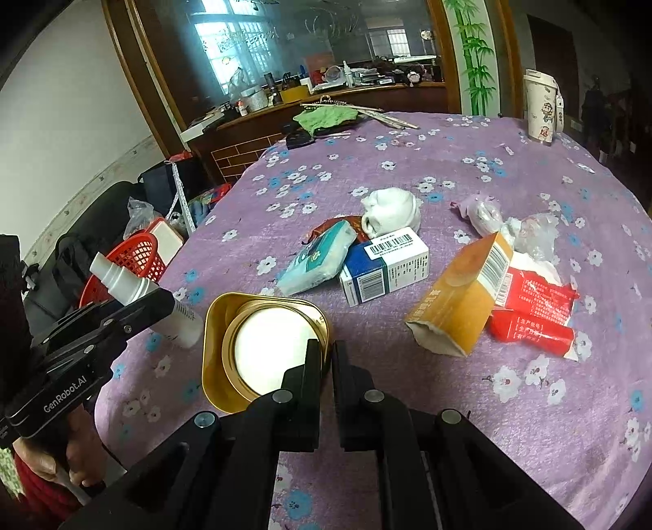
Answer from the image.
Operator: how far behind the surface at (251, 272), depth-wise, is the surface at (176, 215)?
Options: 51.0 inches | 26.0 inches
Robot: 26.0 inches
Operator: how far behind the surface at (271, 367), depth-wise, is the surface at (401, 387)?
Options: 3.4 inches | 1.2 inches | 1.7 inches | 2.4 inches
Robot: 1.2 inches
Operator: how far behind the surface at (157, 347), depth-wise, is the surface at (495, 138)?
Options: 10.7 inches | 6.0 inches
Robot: 6.0 inches
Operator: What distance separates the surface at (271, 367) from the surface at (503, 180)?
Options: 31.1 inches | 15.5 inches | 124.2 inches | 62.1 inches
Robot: 15.5 inches
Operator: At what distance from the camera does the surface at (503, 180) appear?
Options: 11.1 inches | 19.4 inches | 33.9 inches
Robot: 11.1 inches
